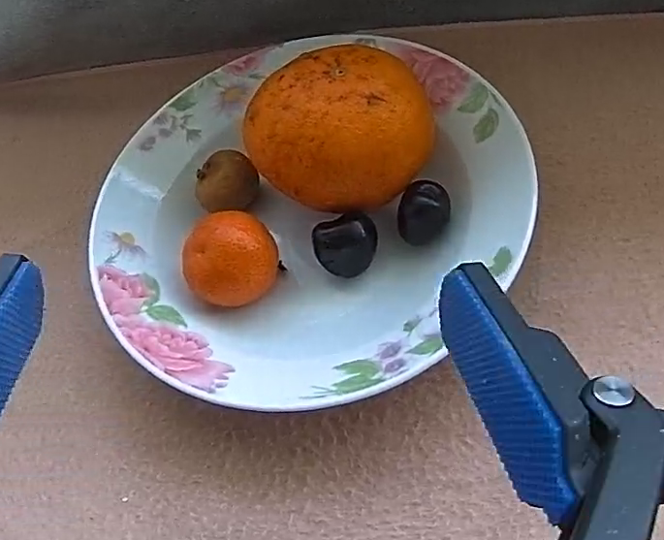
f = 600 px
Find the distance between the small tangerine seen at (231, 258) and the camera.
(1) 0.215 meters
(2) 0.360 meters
(1) 0.215 meters
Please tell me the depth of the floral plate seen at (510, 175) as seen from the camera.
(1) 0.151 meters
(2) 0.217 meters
(2) 0.217 meters
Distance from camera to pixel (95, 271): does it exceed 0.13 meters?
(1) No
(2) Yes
(2) Yes
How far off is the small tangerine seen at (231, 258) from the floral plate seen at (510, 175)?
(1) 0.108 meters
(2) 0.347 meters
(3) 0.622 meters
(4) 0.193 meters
(1) 0.108 meters
